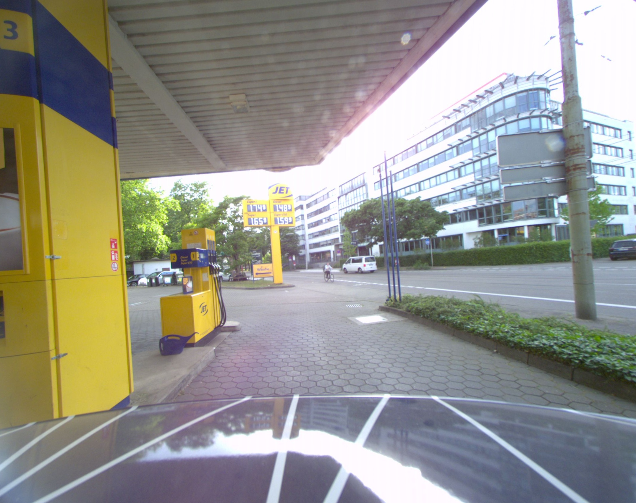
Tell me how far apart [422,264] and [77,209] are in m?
33.0

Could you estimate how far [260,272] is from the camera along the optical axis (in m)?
22.9

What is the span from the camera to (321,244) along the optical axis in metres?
77.0

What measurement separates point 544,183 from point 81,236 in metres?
8.68

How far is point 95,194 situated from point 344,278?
78.6ft

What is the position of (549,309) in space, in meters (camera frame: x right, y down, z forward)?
(7.06, 1.78, 8.80)

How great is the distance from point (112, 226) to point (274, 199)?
18611 millimetres

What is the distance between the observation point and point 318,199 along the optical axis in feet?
254

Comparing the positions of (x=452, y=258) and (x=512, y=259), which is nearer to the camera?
(x=512, y=259)

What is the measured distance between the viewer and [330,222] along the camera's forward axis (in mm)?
71442

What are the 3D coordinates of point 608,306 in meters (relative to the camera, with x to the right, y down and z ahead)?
(8.47, 1.63, 8.58)

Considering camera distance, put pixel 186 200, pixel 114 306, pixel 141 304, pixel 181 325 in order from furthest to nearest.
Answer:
pixel 186 200 > pixel 141 304 > pixel 181 325 > pixel 114 306

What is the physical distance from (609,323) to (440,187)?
128 feet

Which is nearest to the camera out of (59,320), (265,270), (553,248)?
(59,320)

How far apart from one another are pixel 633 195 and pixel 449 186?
35162mm

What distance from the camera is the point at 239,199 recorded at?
25876 millimetres

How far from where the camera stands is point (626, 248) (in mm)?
22855

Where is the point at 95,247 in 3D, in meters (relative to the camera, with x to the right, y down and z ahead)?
(-2.04, -0.04, 2.31)

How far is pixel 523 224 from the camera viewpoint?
3329 centimetres

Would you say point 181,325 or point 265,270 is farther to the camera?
point 265,270

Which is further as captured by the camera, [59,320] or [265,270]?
[265,270]

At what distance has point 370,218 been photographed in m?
39.9

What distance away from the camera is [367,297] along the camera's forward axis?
43.3ft
